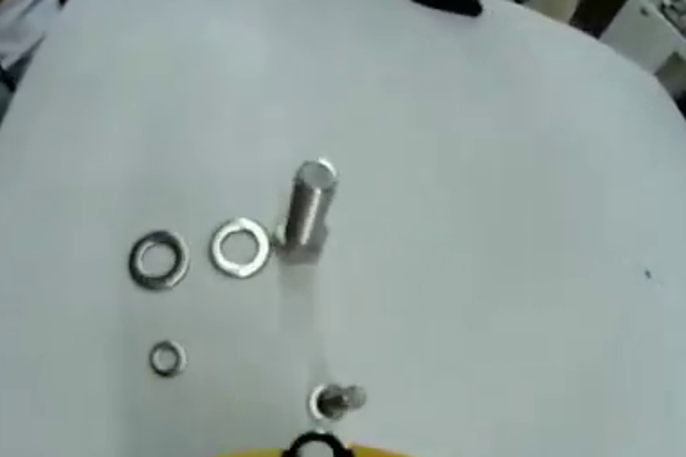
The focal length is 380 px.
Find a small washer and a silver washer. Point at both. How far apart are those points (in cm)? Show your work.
Small washer: at (240, 270), depth: about 21.1 cm
Silver washer: at (168, 355), depth: about 19.1 cm
Difference in the image plane: about 5.8 cm
Depth difference = 21.1 - 19.1 = 2.0 cm
Straight-line distance = sqrt(difference in the image plane^2 + depth difference^2) = sqrt(5.8^2 + 2.0^2) = 6.1 cm
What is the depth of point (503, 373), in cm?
21.1
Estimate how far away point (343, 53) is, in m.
0.297
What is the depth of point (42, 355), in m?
0.180
